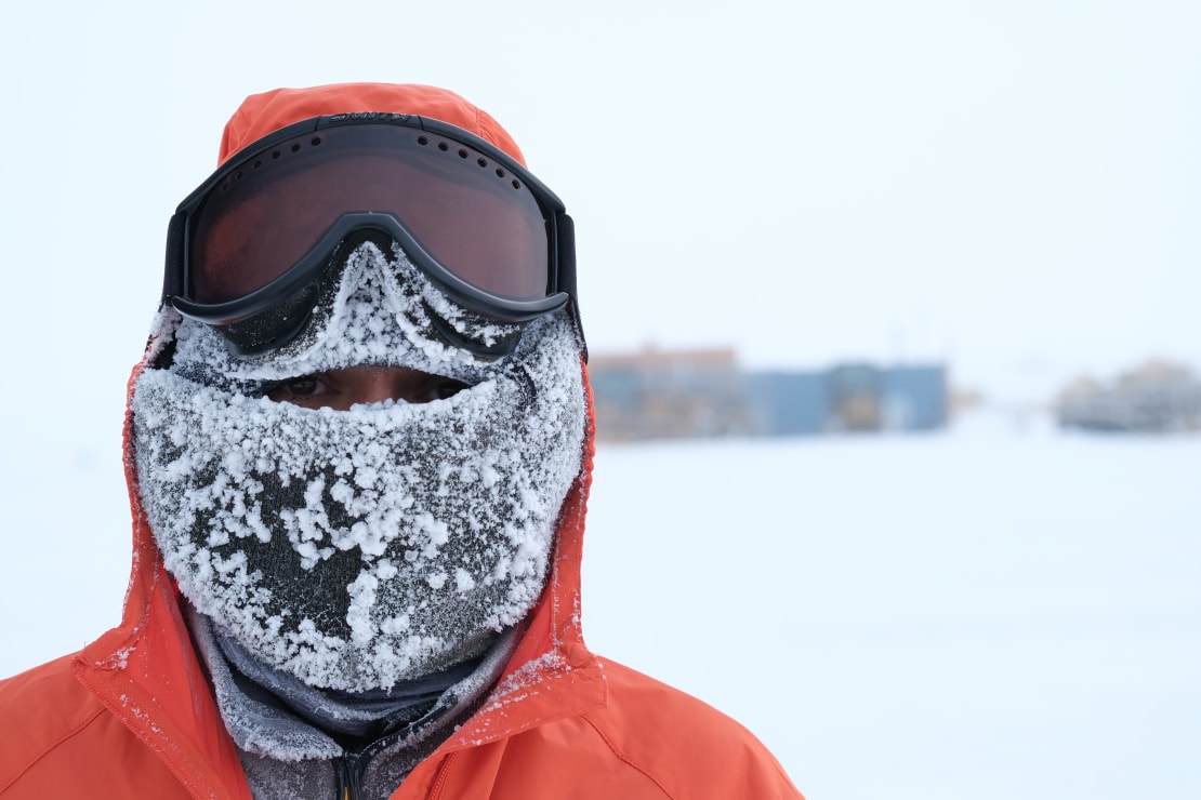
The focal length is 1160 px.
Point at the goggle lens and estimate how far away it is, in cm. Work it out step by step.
Pixel: (368, 178)
Opposite edges: (192, 215), (541, 211)
Size in pixels = sqrt((541 - 192)**2 + (215 - 211)**2) = 349 px
True size ~ 16.8 cm
Depth = focal length * true size / size in pixels = 1160 * 16.8 / 349 = 55.8 cm
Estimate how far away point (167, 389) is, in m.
0.535
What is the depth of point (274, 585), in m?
0.513
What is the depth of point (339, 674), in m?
0.507
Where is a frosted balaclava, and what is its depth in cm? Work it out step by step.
Pixel: (359, 482)
Opposite edges: (146, 507), (579, 453)
Size in pixels = sqrt((579 - 146)**2 + (507 - 453)**2) = 436 px
True size ~ 19.5 cm
Depth = focal length * true size / size in pixels = 1160 * 19.5 / 436 = 51.9 cm
